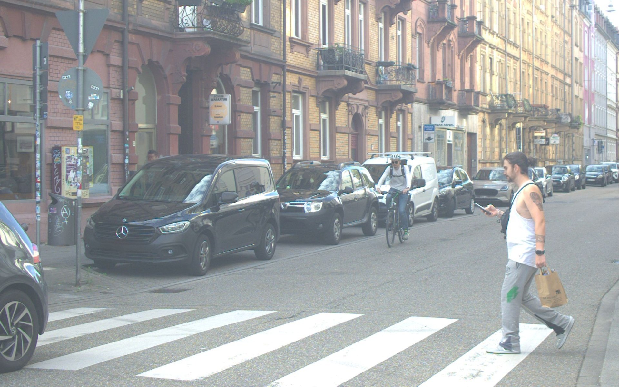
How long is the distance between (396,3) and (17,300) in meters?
34.5

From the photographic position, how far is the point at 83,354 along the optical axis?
358 inches

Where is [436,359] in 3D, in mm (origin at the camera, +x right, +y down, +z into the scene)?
(1065, 1388, 9093)

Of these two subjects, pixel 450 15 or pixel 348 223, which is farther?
pixel 450 15

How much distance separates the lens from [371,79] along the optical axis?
36713 millimetres

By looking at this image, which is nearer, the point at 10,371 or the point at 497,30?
the point at 10,371

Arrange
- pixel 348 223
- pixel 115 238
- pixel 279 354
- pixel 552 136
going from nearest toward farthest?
pixel 279 354 < pixel 115 238 < pixel 348 223 < pixel 552 136

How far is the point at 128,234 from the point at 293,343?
273 inches

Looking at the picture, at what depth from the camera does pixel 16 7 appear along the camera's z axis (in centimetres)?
1999

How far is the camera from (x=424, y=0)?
141ft

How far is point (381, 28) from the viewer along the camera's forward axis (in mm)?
41059

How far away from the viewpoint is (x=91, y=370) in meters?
8.30

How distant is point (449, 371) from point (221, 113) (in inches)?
767

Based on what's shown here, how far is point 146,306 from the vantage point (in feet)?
43.1

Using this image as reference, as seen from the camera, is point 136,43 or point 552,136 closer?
point 136,43

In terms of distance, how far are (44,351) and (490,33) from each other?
162 feet

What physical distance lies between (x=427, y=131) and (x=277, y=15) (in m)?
16.5

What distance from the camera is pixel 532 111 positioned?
67.2 metres

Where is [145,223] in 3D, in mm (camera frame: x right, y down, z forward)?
(-2382, 497, 16231)

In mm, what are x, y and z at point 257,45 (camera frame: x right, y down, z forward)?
(-1232, -3542, 27358)

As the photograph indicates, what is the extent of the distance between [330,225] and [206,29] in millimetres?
7524

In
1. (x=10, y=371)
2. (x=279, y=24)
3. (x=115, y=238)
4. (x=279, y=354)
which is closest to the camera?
(x=10, y=371)

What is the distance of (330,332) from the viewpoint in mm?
10532
